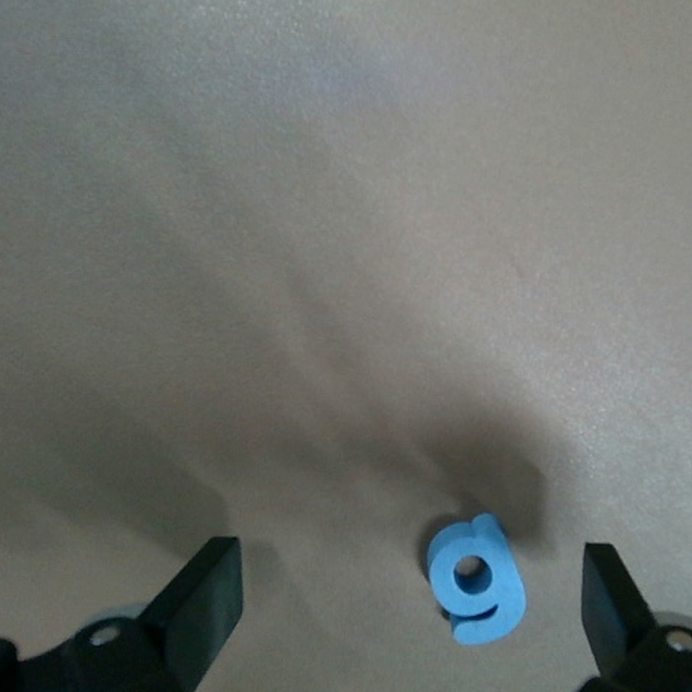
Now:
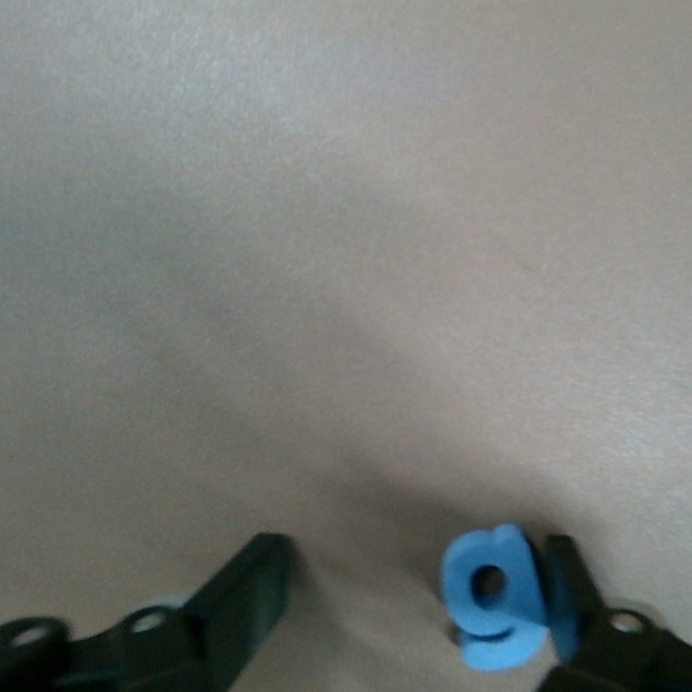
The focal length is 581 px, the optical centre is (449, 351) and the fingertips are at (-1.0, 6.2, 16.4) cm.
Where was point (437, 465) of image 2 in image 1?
[411, 447]
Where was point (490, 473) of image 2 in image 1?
[464, 458]
